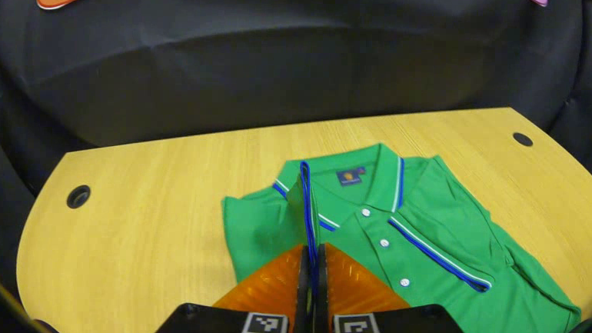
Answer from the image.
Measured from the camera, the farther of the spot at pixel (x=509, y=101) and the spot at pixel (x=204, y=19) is the spot at pixel (x=509, y=101).
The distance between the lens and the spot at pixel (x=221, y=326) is 6 centimeters.
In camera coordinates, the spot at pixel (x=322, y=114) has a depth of 41 centimeters.
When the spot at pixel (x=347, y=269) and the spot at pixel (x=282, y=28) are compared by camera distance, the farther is the spot at pixel (x=282, y=28).
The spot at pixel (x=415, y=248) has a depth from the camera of 20 centimeters.
